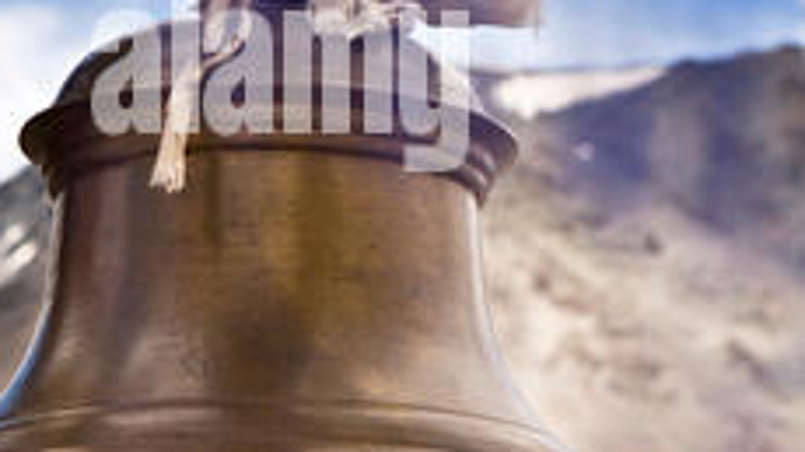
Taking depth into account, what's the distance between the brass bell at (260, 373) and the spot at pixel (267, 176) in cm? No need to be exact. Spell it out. Seven centimetres.
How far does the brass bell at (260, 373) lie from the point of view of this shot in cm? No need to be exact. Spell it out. Eighty-three centimetres.
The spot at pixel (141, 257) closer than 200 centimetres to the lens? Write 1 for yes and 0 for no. 1
